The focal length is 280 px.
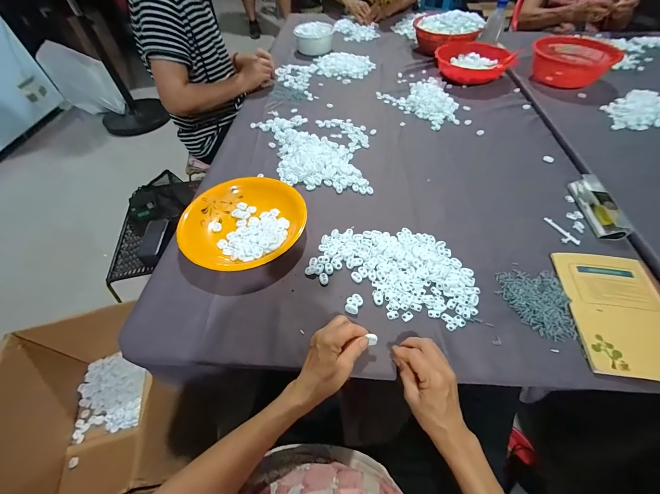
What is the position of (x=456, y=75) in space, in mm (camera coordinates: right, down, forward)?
(434, -591, 954)

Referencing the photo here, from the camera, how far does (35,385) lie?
32.68 inches

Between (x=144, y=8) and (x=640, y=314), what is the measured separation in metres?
1.281

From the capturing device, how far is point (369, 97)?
37.10 inches

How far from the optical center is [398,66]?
1099 mm

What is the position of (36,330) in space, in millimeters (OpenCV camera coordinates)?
(-800, 228, 757)

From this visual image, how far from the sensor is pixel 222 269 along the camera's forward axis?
1.670 feet

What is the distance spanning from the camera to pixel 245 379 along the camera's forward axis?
84.6 centimetres

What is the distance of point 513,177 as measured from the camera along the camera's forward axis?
67.3 centimetres

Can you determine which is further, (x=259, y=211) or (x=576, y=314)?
(x=259, y=211)

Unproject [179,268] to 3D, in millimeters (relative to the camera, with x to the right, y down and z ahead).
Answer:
(-278, 40, 513)

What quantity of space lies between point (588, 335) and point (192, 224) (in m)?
0.709

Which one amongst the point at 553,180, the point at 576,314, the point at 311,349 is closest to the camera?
the point at 311,349

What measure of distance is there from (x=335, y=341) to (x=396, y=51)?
4.335 feet

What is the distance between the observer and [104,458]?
31.34 inches

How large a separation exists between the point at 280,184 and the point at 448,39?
97.2cm

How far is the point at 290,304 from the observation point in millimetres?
471

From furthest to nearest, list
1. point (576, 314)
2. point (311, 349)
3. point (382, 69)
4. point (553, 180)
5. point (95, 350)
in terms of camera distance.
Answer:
point (382, 69) → point (95, 350) → point (553, 180) → point (576, 314) → point (311, 349)

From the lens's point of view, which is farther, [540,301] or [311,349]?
[540,301]

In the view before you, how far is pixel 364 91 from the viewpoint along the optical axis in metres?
0.972

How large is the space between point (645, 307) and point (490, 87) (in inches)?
33.14

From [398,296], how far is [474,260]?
6.65 inches

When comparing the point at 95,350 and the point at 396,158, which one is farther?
the point at 95,350
